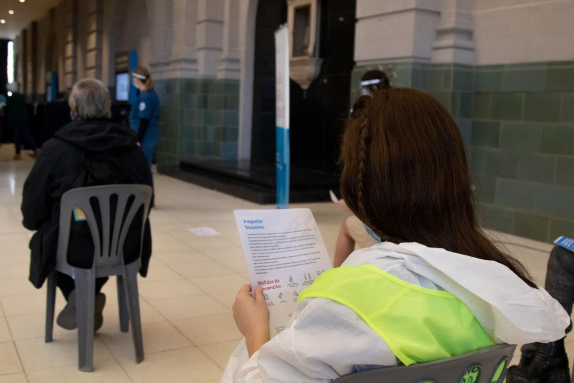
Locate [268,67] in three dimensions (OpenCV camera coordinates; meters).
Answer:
(-0.32, -2.12, 10.61)

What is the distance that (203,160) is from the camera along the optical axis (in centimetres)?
1068

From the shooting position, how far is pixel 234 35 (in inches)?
419

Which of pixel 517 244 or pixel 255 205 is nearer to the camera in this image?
pixel 517 244

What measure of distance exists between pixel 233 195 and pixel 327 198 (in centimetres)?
127

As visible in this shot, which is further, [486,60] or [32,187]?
[486,60]

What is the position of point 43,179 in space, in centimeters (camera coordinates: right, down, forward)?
(-108, -5, 277)

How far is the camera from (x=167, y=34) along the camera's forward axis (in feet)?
39.0

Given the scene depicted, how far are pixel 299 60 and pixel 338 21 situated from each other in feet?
2.72

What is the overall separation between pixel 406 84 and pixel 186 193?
141 inches

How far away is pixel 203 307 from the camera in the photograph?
3646 mm

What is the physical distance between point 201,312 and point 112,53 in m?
13.5

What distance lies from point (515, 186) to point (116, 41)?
12.4 m

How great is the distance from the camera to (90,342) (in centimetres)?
272

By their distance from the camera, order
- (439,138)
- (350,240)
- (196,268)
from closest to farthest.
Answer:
(439,138), (350,240), (196,268)

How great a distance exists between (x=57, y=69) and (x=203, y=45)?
43.5 feet

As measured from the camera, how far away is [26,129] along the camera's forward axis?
12.7 m

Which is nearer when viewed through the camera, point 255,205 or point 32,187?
point 32,187

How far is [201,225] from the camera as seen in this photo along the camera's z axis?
245 inches

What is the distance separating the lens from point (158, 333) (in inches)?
127

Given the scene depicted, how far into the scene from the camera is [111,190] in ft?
8.99

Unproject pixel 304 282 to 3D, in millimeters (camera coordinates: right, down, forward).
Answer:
(37, 186, 1274)

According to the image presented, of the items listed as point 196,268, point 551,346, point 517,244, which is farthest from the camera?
point 517,244
